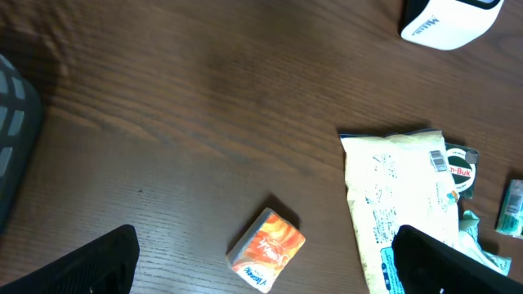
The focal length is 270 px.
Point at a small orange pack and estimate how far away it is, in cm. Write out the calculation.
Pixel: (267, 250)
Edge pixels: (243, 278), (288, 222)
Size in the image = sqrt((288 - 243)**2 + (278 - 222)**2) = 72 px
Actual size ~ 7.4 cm
Distance = focal length * actual size / size in the image = 270 * 7.4 / 72 = 27.8 cm
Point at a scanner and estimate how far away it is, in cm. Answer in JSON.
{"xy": [449, 20], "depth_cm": 29.5}
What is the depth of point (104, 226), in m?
0.27
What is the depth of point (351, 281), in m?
0.33
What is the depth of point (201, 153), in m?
0.29
